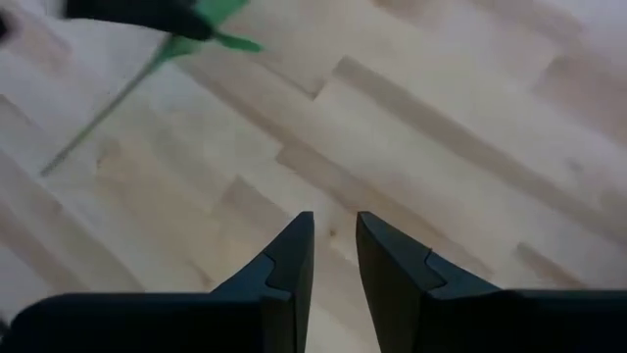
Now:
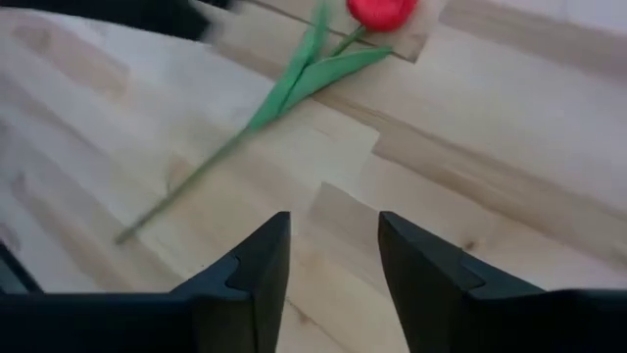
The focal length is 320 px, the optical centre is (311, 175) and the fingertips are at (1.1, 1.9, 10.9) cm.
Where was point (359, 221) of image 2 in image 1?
[261, 209]
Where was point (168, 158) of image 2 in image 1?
[102, 139]
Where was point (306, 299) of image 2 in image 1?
[209, 264]
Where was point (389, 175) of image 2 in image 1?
[287, 179]
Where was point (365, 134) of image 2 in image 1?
[271, 144]
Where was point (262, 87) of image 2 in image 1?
[196, 93]
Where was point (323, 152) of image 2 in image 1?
[238, 152]
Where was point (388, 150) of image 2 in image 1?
[288, 160]
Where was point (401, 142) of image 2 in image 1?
[297, 155]
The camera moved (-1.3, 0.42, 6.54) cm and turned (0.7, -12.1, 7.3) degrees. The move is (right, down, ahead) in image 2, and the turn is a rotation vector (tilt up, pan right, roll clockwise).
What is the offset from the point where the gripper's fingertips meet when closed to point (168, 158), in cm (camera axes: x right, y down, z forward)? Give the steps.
In image 1: (102, 139)
Lens distortion: small, but the shift is too small to rely on once the turn is undone
Estimated depth ≈ 27.3 cm
Right of the camera = (x − centre x) × depth ÷ focal length = (168 − 311) × 27.3 ÷ 320 = -12.2 cm
Down from the camera = (y − centre y) × depth ÷ focal length = (158 − 175) × 27.3 ÷ 320 = -1.5 cm
From the fingertips = (right, down, depth) − fingertips = (-12.2, -1.5, 27.3) − (1.1, 1.9, 10.9) = (-13.3, -3.4, 16.4) cm
Between the fingers? no
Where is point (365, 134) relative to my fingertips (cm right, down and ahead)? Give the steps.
In image 1: (271, 144)
Lens distortion: small
Corrected for the turn = (271, 144) rotated by (-0.7, 12.1, -7.3) degrees = (335, 149)
Shift in x = 335 − 365 = -30 px
Pixels from centre = 335 − 311 = 24 px
Depth = (focal length × move right − pixels from centre × move ahead) ÷ shift = (320 × (-1.3) − 24 × 6.54) ÷ (-30) = (-416 − 156.96) ÷ (-30) = -572.96 ÷ (-30) = 19.1 cm
Right of the camera = (x − centre x) × depth ÷ focal length = (365 − 311) × 19.1 ÷ 320 = 3.2 cm
Down from the camera = (y − centre y) × depth ÷ focal length = (134 − 175) × 19.1 ÷ 320 = -2.4 cm
From the fingertips = (right, down, depth) − fingertips = (3.2, -2.4, 19.1) − (1.1, 1.9, 10.9) = (2.1, -4.3, 8.2) cm
Between the fingers? no
